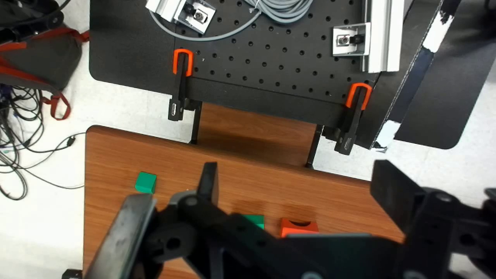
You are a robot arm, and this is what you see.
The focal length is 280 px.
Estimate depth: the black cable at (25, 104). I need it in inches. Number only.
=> 49.7
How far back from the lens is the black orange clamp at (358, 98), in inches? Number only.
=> 16.5
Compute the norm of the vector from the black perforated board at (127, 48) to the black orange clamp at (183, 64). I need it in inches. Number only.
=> 3.8
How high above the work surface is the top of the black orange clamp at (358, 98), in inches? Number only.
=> 1.2
